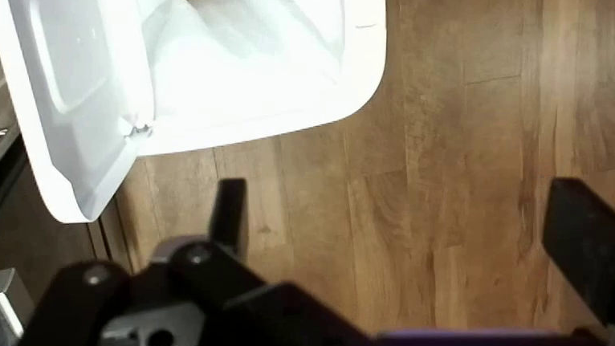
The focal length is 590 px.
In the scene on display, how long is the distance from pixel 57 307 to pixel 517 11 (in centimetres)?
142.0

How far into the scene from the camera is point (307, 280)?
1.493 meters

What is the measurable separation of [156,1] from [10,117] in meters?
0.256

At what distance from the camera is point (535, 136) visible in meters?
1.491

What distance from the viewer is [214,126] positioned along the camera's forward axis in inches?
27.97

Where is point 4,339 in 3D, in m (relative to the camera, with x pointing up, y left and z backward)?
(-0.122, 0.221, -0.429)

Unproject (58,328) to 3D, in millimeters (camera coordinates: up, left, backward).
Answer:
(-25, 40, -95)

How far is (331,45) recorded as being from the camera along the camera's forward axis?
2.504 feet

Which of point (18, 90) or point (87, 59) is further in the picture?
point (87, 59)

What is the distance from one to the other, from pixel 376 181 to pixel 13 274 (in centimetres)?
106.5

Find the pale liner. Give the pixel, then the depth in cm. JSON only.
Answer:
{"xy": [255, 57], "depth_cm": 84.7}

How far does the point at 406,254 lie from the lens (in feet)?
5.023

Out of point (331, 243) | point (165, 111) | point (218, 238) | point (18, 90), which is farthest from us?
point (331, 243)

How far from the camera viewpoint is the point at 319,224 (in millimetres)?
1439

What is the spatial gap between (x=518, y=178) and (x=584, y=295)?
1456mm

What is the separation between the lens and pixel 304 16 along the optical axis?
826mm

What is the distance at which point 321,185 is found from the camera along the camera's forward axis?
139.8cm

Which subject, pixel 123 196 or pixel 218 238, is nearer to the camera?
pixel 218 238
